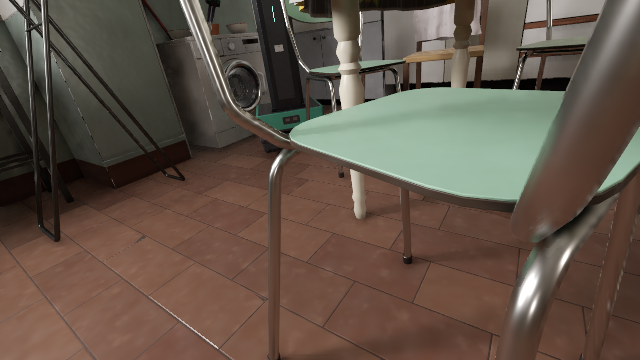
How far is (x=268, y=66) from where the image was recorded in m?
1.595

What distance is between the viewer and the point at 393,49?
224.8 cm

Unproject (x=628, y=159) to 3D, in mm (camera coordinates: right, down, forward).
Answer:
(230, -15, 214)

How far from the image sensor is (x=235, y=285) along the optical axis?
78.9 centimetres

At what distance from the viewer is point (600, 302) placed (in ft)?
1.387

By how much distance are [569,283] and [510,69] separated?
170.1 cm

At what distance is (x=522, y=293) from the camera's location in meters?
0.178

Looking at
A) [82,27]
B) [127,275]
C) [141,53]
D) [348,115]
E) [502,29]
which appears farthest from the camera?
[502,29]

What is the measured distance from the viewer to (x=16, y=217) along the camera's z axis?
4.504 feet

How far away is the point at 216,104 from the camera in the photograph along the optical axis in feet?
6.177

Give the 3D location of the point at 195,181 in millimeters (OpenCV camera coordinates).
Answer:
(-652, 8, 1509)

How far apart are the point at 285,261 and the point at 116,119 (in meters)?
1.146

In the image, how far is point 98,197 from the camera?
1473 millimetres

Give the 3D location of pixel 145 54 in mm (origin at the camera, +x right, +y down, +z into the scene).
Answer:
(-950, -683, 1568)

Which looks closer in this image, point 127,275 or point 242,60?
point 127,275

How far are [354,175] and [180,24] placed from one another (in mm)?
2011

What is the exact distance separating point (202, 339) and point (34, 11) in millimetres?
1515

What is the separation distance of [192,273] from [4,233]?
1.050 m

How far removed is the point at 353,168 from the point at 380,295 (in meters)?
0.522

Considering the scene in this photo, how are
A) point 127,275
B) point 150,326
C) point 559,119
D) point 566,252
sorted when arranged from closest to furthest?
point 559,119, point 566,252, point 150,326, point 127,275

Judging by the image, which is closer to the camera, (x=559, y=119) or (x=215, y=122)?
(x=559, y=119)

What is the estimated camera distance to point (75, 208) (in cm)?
138.6

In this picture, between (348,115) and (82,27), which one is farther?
(82,27)
